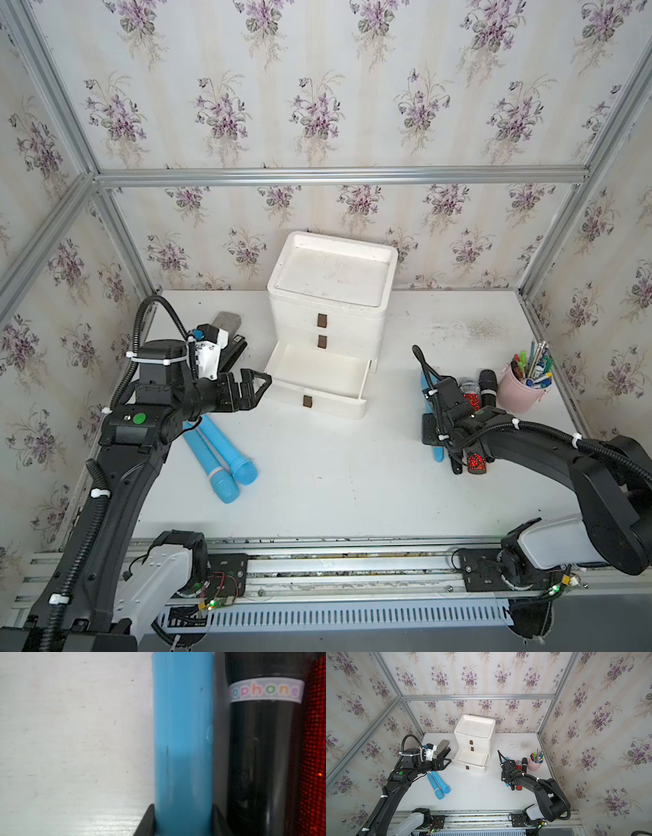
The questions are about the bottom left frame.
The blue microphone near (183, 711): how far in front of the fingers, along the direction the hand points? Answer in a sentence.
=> The along-axis distance from the fingertips to the blue microphone near (183, 711) works out to 1.0 centimetres.
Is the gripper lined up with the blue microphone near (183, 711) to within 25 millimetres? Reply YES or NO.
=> NO
